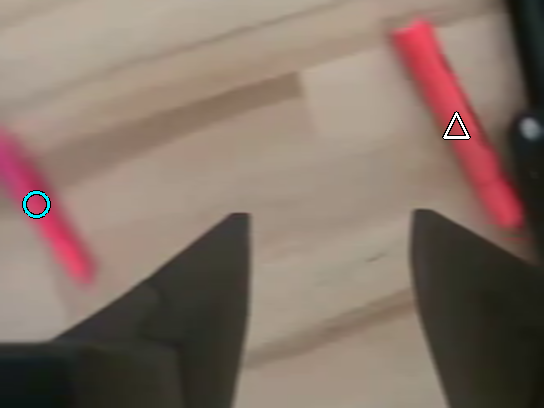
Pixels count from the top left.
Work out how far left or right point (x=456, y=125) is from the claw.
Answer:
Roughly 79 mm to the right.
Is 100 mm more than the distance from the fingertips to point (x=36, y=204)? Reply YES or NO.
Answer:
NO.
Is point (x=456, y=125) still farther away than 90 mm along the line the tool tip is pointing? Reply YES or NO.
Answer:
YES.
